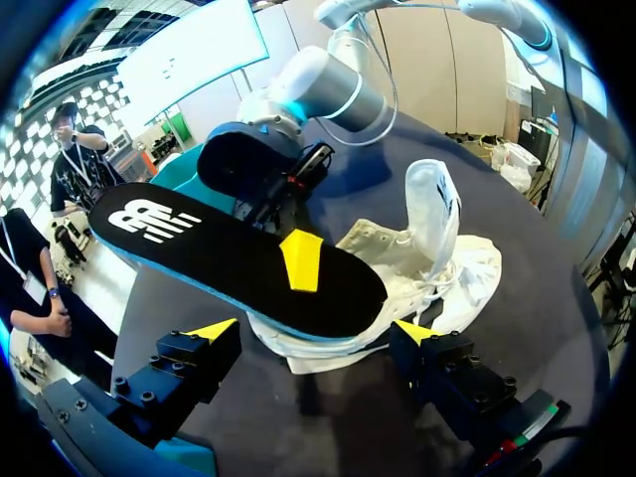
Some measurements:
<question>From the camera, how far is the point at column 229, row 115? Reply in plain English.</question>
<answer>The point at column 229, row 115 lies at roughly 198.2cm from the camera.</answer>
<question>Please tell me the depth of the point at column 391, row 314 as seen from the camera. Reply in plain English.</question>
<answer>The estimated depth of the point at column 391, row 314 from the camera is 14.8cm.</answer>
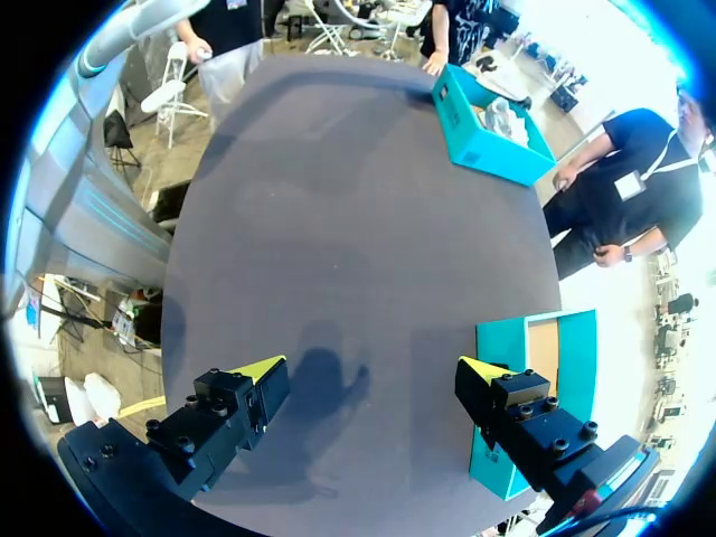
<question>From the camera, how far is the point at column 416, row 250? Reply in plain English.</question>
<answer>The point at column 416, row 250 lies at roughly 46.1cm from the camera.</answer>
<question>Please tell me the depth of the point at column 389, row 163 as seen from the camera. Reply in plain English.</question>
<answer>The estimated depth of the point at column 389, row 163 from the camera is 50.3cm.</answer>
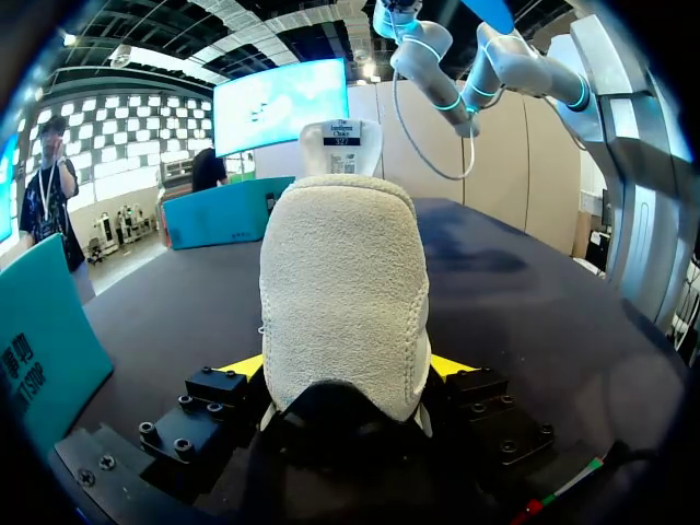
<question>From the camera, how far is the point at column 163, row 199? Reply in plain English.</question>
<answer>The point at column 163, row 199 lies at roughly 223.4cm from the camera.</answer>
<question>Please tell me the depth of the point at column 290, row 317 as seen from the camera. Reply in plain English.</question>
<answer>The estimated depth of the point at column 290, row 317 from the camera is 6.9cm.</answer>
